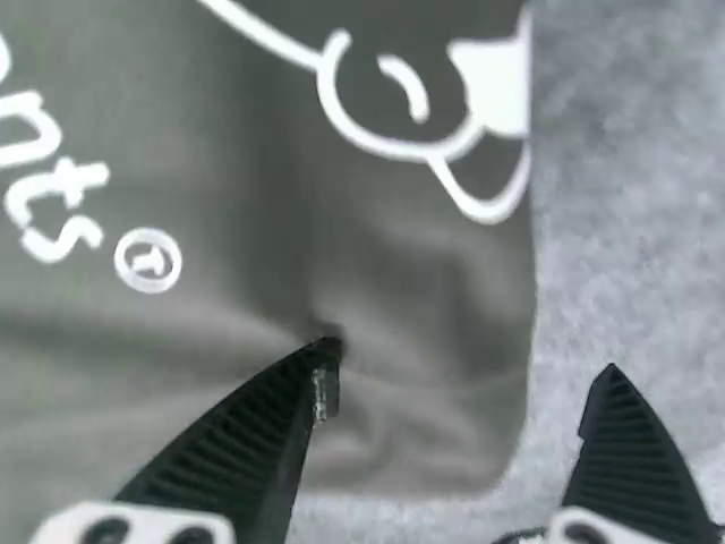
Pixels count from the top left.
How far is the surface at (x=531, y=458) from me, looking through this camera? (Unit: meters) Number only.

0.198

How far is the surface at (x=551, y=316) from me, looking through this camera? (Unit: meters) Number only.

0.153

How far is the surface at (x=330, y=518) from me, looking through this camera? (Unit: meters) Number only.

0.204

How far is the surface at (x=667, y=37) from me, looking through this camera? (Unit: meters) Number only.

0.108

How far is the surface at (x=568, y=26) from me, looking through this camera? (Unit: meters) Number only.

0.104

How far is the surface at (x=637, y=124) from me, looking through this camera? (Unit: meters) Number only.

0.119

